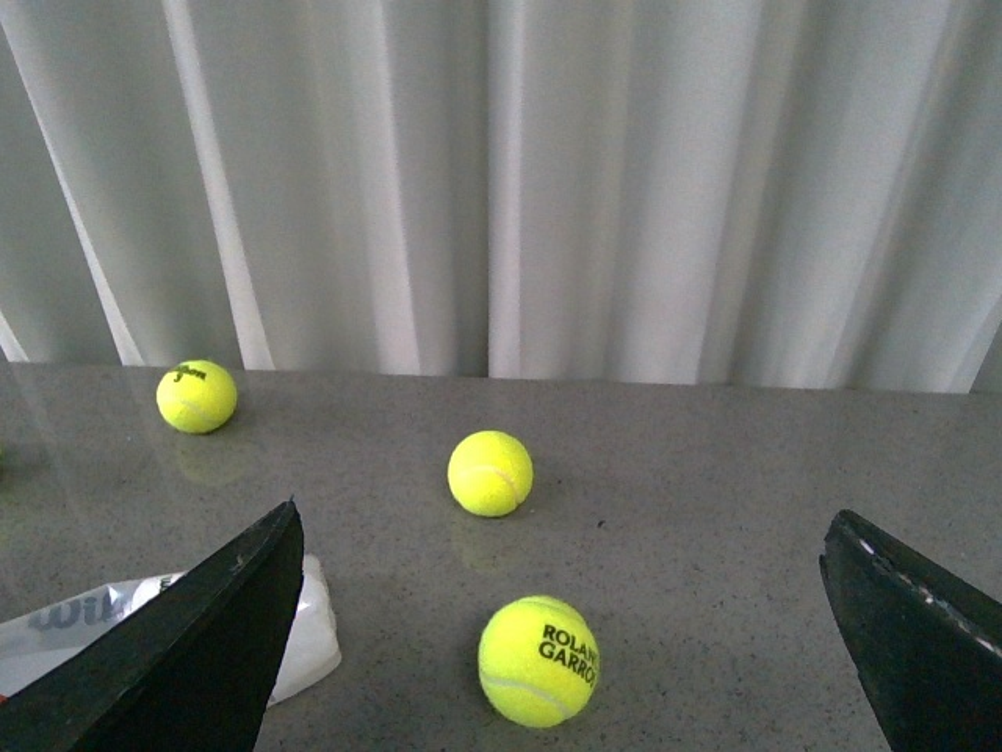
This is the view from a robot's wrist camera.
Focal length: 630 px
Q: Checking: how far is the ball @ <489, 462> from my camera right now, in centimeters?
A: 47.1 cm
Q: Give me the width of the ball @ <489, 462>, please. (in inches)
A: 2.6 in
